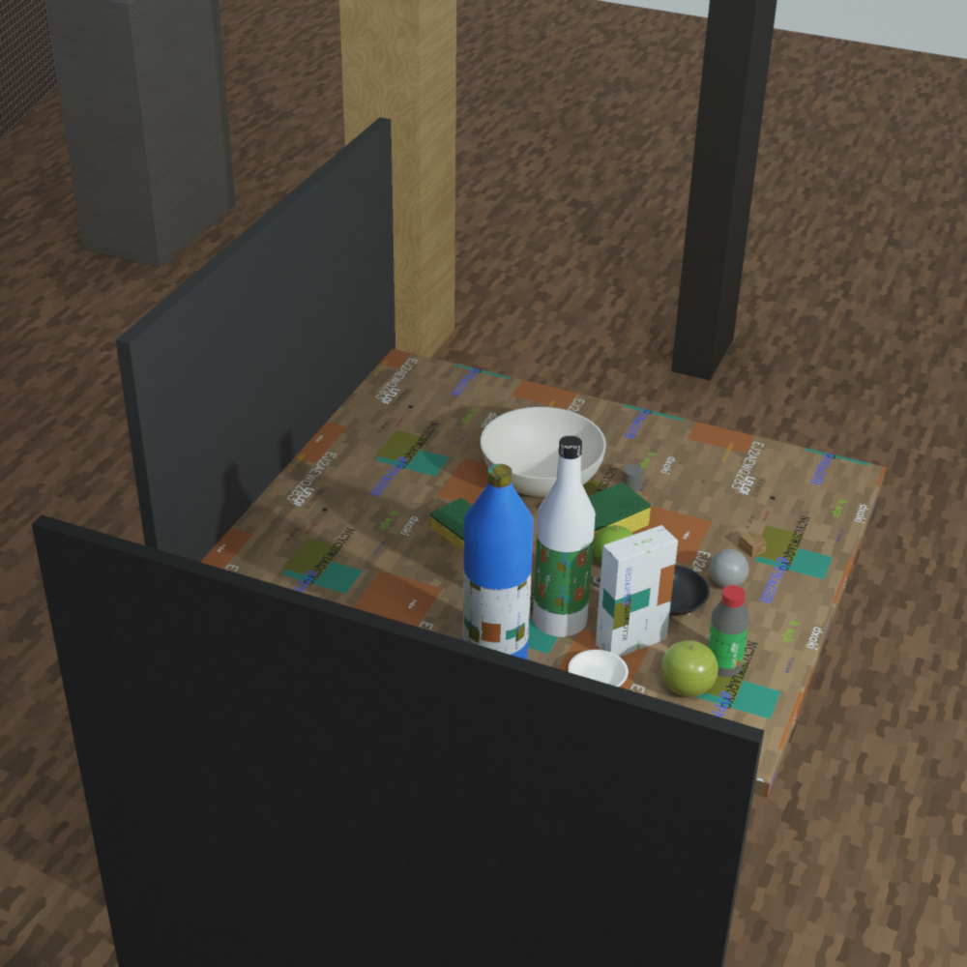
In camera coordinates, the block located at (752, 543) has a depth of 2.30 m.
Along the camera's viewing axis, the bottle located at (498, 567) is 1.98 m out.
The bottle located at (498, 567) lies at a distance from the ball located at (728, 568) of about 0.40 m.
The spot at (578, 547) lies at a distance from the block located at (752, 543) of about 0.35 m.
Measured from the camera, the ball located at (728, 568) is 2.22 m away.
